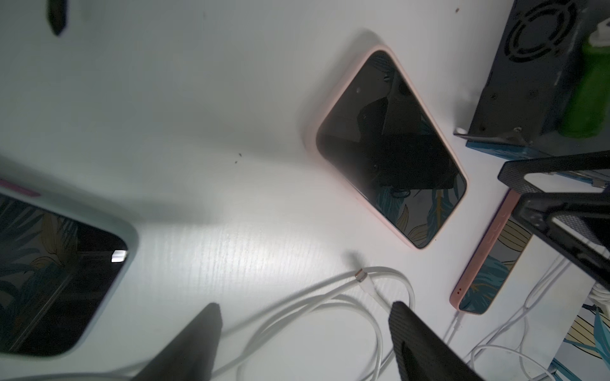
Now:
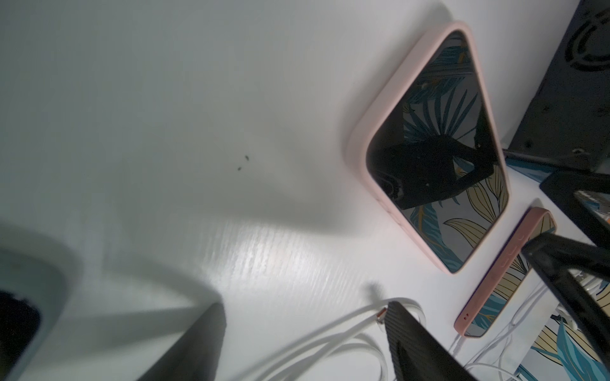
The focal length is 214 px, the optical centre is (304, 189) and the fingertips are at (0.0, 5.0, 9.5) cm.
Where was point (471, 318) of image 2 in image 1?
[463, 292]
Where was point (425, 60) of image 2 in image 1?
[355, 74]
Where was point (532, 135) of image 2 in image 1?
[485, 120]
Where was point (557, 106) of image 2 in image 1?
[501, 93]
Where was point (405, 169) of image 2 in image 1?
[356, 150]
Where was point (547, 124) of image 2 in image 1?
[495, 110]
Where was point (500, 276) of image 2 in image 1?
[487, 251]
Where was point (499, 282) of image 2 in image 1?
[487, 257]
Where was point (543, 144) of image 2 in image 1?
[493, 127]
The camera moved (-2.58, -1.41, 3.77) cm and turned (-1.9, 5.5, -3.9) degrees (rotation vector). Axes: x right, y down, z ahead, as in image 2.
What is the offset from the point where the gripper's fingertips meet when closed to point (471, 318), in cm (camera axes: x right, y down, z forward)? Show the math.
Match in image 1: (463, 292)
Lens distortion: small
Without the rotation = (463, 292) rotated by (1.9, -5.5, 3.9) degrees = (425, 287)
Disparity in x = 425 - 471 = -46 px
Pixels from centre = 425 - 304 = 121 px
Depth = (focal length × move right - pixels from centre × move ahead) / disparity = (214 × (-2.58) - 121 × 3.77) / (-46) = (-552.12 - 456.17) / (-46) = -1008.29 / (-46) = 21.9 cm
Right of the camera ≈ 17.1 cm
Down from the camera ≈ 12.4 cm
From the fingertips = (right, down, depth) - fingertips = (17.1, 12.4, 21.9) - (0.0, 5.0, 9.5) = (17.1, 7.4, 12.4) cm
Between the fingers? no
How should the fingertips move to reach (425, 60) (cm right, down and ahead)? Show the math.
Match in image 1: (355, 74)
Lens distortion: small
Without the rotation = (355, 74) rotated by (1.9, -5.5, 3.9) degrees = (342, 70)
Disparity in x = 342 - 425 = -83 px
Pixels from centre = 342 - 304 = 38 px
Depth = (focal length × move right - pixels from centre × move ahead) / disparity = (214 × (-2.58) - 38 × 3.77) / (-83) = (-552.12 - 143.26) / (-83) = -695.38 / (-83) = 8.4 cm
Right of the camera ≈ 4.8 cm
Down from the camera ≈ -4.7 cm
From the fingertips = (right, down, depth) - fingertips = (4.8, -4.7, 8.4) - (0.0, 5.0, 9.5) = (4.8, -9.7, -1.1) cm
Between the fingers? no
